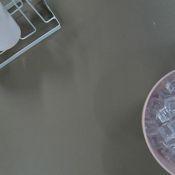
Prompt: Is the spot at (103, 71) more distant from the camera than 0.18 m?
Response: Yes.

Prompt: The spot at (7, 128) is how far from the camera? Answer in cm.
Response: Approximately 40.0 cm.

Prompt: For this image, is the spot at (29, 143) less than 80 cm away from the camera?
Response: Yes.

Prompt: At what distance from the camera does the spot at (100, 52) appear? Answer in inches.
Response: Approximately 16.2 in.

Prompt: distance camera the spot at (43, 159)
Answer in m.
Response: Approximately 0.385 m.

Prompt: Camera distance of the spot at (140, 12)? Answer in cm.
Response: Approximately 41.8 cm.

